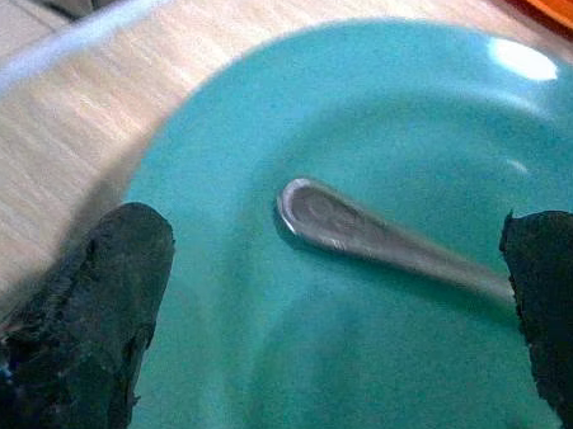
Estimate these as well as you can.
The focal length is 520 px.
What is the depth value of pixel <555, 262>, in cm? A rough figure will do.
Around 8 cm.
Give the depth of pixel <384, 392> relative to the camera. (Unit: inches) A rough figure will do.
Around 5 in.
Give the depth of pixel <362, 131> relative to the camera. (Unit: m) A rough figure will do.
Its depth is about 0.17 m.
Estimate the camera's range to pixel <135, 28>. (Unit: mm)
Close to 187 mm.
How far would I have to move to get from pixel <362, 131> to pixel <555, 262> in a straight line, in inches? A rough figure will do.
It comes to 4 in.
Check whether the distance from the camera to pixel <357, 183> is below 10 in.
Yep
